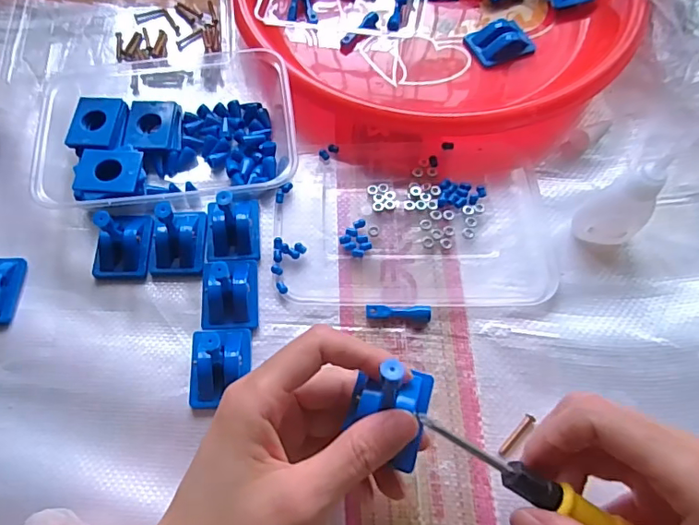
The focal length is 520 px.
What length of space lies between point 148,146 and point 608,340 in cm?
31.0

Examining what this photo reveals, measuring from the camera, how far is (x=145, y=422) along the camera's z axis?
27.8cm

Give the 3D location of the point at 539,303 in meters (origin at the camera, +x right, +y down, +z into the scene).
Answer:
(0.109, 0.023, 0.321)

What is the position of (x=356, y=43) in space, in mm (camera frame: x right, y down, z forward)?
(4, -173, 405)

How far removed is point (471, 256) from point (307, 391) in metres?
0.143

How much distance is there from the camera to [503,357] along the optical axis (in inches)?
12.14

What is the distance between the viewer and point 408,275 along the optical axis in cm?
32.5

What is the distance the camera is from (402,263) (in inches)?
12.96

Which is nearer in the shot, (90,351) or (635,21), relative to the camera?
(90,351)

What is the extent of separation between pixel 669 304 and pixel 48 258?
1.249 feet

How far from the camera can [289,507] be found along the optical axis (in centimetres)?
20.1

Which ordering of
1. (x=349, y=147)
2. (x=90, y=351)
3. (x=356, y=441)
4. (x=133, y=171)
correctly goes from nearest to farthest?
1. (x=356, y=441)
2. (x=90, y=351)
3. (x=133, y=171)
4. (x=349, y=147)

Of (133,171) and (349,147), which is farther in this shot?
(349,147)

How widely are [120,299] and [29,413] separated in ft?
0.261

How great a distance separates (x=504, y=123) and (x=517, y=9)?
138 millimetres

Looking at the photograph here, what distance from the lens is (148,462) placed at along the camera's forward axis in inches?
10.59

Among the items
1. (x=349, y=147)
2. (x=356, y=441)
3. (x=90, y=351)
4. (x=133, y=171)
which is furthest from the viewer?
(x=349, y=147)

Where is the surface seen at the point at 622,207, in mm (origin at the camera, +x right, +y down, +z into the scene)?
(149, -32, 308)

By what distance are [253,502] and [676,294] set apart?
0.889 feet

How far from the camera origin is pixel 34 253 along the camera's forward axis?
31.7 centimetres

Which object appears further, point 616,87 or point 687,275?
point 616,87

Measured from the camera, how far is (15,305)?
29.8cm

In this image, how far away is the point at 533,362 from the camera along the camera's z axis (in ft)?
1.012
